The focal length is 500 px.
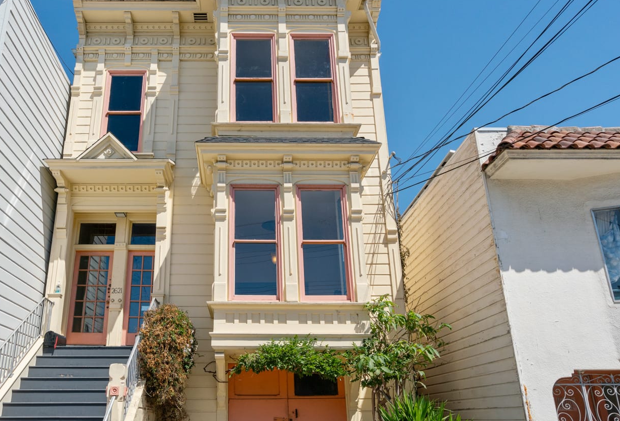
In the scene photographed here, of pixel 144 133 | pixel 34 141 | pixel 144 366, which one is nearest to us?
pixel 144 366

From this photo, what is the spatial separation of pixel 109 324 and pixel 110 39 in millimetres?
6624

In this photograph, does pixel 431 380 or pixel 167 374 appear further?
pixel 431 380

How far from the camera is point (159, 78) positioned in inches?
440

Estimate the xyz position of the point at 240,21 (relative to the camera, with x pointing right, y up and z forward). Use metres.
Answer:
(-1.52, 4.07, 10.73)

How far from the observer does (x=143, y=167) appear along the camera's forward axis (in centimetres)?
977

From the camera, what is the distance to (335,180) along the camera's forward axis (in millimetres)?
9569

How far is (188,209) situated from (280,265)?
2.58 meters

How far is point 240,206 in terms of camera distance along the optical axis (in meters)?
9.28

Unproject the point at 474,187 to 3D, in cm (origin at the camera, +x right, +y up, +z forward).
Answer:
(280, 39, 916)

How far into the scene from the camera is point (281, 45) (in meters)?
10.6

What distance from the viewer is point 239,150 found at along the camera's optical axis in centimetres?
922

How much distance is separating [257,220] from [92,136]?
173 inches

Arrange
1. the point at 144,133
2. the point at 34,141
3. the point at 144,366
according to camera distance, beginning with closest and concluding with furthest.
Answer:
the point at 144,366, the point at 34,141, the point at 144,133

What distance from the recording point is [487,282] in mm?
8637

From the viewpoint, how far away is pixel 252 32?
420 inches

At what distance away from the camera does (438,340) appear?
945cm

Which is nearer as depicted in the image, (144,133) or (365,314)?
(365,314)

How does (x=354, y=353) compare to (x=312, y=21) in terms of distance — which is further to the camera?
(x=312, y=21)

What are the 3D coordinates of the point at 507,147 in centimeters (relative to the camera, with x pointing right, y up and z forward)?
(299, 97, 825)

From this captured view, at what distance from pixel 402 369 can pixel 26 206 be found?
7.20 meters

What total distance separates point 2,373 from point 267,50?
313 inches

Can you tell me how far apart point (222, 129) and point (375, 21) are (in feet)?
15.8
